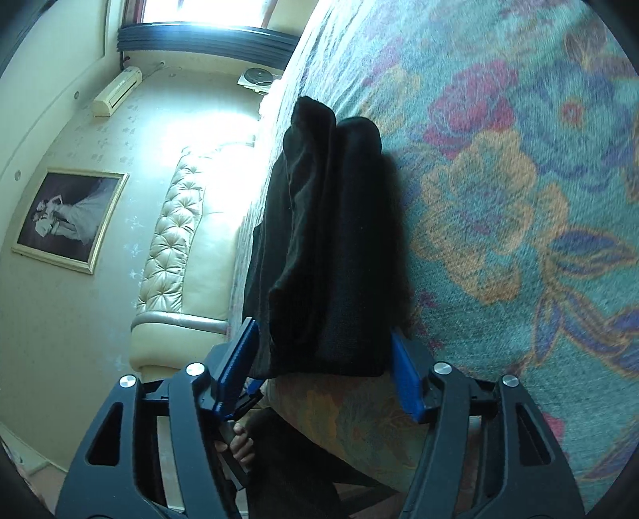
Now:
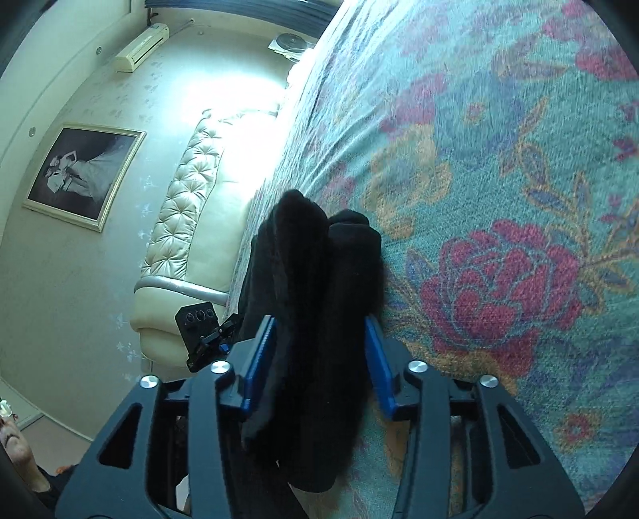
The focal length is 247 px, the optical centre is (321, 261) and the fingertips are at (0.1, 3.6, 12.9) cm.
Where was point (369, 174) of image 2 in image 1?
[362, 113]
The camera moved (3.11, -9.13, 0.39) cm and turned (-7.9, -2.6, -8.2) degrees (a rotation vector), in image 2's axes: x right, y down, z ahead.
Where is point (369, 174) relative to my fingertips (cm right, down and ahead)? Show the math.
Same point in image 1: (362, 113)
Lens distortion: too large to triangulate
Depth by eye ≈ 17.0 cm
Right of the camera ≈ 3.5 cm
Down from the camera ≈ -6.4 cm
Offset = (right, down, depth) − fingertips = (3.5, -6.4, 17.0) − (0.1, 3.6, 12.9) = (3.4, -10.0, 4.1) cm
Between the fingers? no
